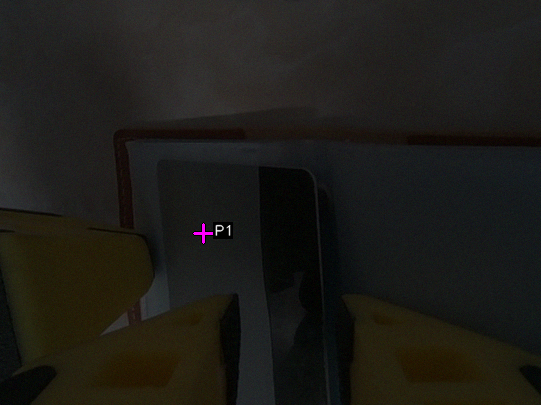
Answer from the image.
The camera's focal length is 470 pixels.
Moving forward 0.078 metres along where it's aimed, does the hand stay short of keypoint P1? nope
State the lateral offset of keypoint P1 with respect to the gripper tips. 0.022 metres to the left
